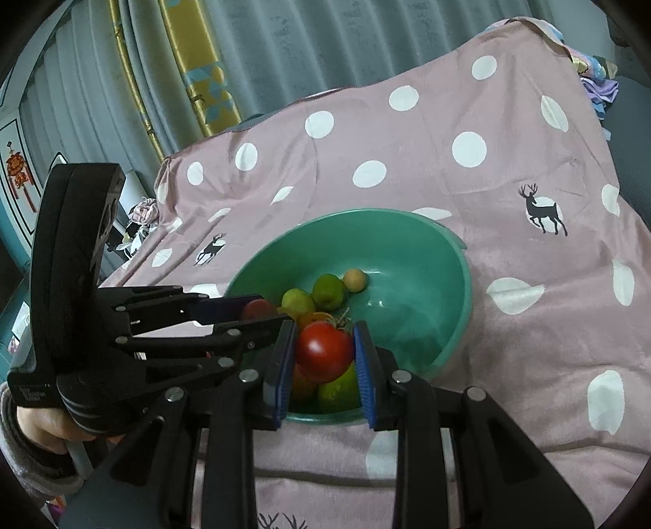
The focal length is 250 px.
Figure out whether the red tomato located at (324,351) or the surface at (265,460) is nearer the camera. The red tomato located at (324,351), it seems.
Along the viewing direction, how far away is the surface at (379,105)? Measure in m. About 0.450 meters from the camera.
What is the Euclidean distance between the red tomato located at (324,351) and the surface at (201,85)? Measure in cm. Just about 117.2 centimeters.
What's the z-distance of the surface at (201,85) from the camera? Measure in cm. About 75.7 centimeters from the camera.
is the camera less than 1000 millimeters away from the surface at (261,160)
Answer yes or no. Yes
